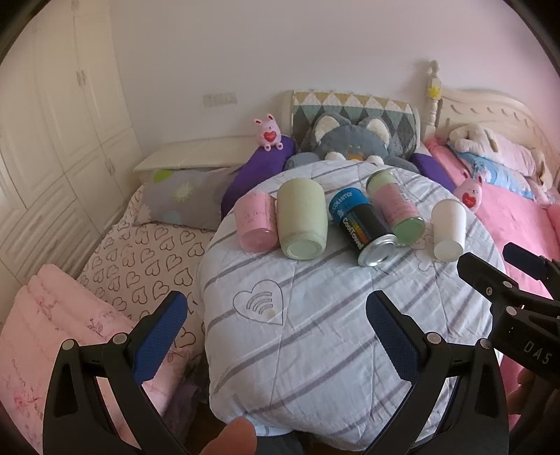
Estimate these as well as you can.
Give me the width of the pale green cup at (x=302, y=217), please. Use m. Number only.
0.071
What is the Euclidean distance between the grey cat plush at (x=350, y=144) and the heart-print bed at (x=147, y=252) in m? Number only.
1.085
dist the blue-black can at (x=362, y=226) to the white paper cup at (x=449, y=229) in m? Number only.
0.148
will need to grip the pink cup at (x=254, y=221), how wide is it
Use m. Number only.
0.057
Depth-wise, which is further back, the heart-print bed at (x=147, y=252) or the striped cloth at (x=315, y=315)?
heart-print bed
